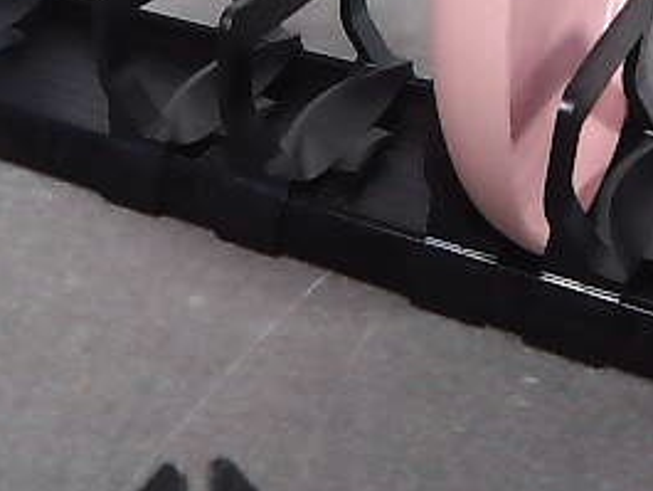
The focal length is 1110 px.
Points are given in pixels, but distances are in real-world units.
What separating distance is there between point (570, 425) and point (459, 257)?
0.058 meters

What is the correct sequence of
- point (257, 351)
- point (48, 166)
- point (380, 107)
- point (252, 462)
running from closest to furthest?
point (252, 462)
point (257, 351)
point (48, 166)
point (380, 107)

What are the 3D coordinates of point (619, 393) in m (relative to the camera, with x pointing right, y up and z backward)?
(0.081, -0.041, -0.326)

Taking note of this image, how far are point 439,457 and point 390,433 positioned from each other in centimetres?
1.4

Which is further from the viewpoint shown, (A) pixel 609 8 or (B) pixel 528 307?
(A) pixel 609 8

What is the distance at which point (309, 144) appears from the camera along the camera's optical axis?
1.258ft

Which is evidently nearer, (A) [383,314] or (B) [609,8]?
(A) [383,314]

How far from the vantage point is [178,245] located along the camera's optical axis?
1.208 feet

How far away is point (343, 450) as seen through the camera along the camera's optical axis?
0.297 m

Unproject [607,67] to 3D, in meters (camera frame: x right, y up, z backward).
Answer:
(0.080, 0.051, -0.333)

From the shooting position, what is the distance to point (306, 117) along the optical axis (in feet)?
1.275

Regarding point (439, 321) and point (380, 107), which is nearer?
point (439, 321)

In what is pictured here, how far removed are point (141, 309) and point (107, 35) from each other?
9.4cm

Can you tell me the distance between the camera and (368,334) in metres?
0.339

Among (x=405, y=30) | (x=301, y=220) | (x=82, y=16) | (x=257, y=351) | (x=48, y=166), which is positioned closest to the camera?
(x=257, y=351)

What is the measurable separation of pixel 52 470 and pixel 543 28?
0.220m

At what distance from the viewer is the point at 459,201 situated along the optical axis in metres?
0.361

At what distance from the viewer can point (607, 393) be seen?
0.326 meters

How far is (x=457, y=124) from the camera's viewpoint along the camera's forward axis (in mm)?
287

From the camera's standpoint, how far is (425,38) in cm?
52.0

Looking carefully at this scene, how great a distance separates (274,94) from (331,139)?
5.6 centimetres

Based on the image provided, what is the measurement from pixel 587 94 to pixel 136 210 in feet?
0.508

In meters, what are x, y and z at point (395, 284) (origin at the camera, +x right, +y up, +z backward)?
(0.021, -0.012, -0.355)
